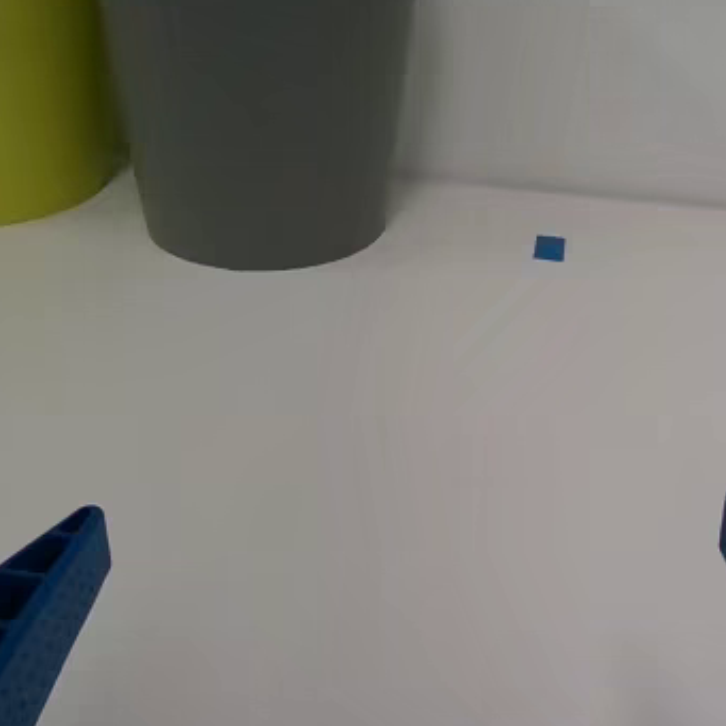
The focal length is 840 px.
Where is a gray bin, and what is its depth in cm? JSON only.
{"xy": [258, 39], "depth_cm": 42.7}
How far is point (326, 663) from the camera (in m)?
0.26
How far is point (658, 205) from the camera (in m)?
0.63
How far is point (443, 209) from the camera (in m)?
0.60
